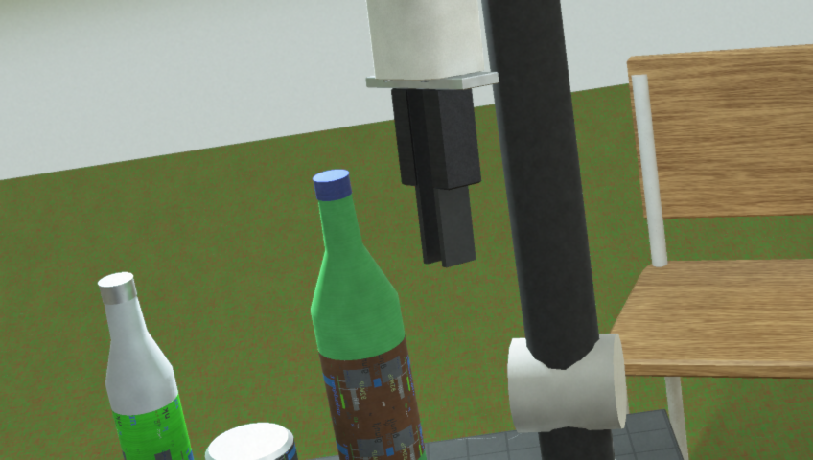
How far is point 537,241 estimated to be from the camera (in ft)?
3.68

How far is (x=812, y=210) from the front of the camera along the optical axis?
2.57 m

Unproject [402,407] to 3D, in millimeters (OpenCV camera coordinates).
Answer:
(-4, 152, 1264)

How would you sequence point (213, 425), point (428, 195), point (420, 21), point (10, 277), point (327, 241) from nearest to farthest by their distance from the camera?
point (420, 21) → point (428, 195) → point (327, 241) → point (213, 425) → point (10, 277)

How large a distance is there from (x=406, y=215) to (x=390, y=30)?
3.84 m

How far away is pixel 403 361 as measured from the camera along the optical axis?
4.134ft

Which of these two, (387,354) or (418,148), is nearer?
(418,148)

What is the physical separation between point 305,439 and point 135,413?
2.03m

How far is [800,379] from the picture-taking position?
318.2 centimetres

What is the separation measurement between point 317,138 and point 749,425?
9.495 ft

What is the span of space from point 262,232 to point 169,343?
0.82 metres

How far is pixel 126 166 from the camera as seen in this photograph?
5688 mm

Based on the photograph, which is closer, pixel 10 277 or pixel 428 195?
pixel 428 195

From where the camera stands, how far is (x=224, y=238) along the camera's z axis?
15.387 feet

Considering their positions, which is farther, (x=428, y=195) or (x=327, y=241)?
(x=327, y=241)

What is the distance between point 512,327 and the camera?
3684 mm

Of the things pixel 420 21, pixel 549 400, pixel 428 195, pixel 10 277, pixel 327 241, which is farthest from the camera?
pixel 10 277

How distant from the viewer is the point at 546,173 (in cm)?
110.5

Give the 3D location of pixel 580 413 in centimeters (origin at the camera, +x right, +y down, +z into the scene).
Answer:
(13.5, 14.3, 114.9)

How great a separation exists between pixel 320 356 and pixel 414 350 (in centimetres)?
239.5

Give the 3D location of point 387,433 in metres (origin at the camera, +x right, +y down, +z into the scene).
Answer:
(-0.016, 0.174, 1.262)

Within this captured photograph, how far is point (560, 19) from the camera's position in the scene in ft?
3.58

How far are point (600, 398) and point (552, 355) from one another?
4.9 centimetres
